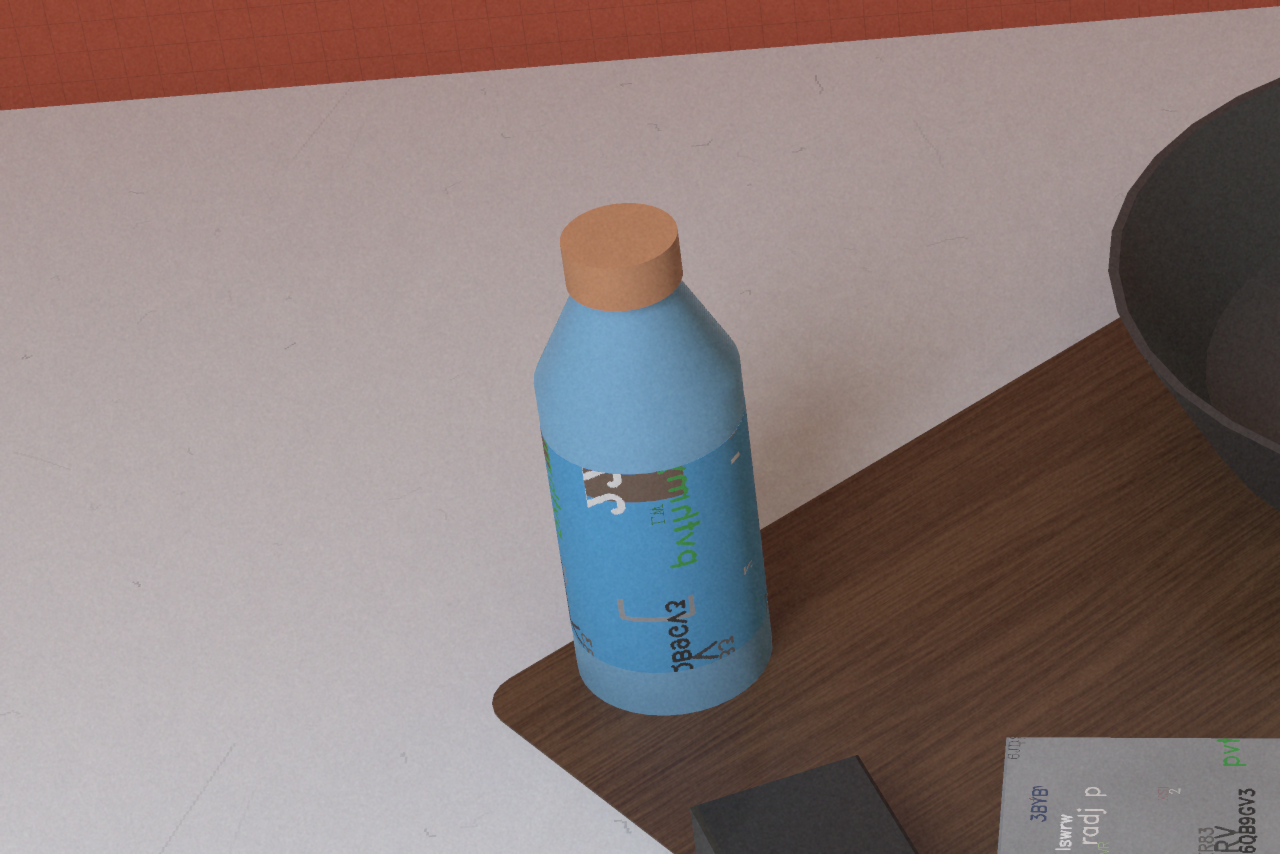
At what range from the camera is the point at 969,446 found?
1.05 meters

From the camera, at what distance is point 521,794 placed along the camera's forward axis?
3.127ft

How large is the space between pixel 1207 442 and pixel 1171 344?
30 millimetres

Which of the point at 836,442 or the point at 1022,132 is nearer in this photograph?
the point at 836,442

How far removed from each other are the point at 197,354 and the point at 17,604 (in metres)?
0.13

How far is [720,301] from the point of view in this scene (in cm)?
112.9

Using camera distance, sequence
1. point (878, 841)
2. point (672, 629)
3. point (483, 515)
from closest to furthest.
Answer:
point (878, 841) < point (672, 629) < point (483, 515)

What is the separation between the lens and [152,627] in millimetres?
1028

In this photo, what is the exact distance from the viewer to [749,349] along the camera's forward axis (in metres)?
1.11

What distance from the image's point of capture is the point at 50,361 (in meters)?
1.14

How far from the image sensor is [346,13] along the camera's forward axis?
1470 millimetres

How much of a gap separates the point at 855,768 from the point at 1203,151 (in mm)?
276

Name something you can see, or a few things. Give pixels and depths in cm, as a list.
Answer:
- bottle (650, 474): 92.3 cm

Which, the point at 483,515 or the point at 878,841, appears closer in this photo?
the point at 878,841

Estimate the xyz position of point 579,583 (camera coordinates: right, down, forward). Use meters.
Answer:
(-0.016, 0.041, 0.958)

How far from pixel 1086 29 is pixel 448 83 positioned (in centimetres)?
22.1

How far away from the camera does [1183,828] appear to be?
871 mm

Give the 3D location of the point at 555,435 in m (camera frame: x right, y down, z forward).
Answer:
(-0.022, 0.002, 0.930)
